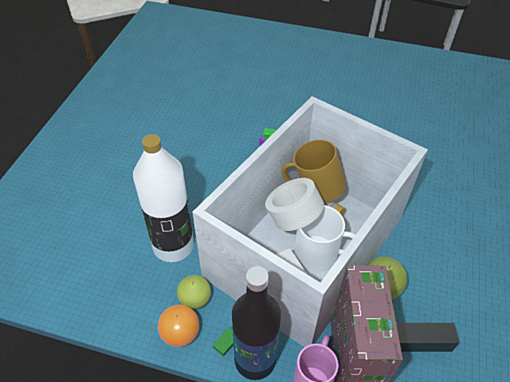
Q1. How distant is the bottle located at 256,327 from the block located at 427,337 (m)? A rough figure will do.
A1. ~0.36 meters

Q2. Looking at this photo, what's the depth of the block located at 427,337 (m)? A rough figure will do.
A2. ~0.90 meters

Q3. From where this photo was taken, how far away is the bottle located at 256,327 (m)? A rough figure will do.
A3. ~0.73 meters

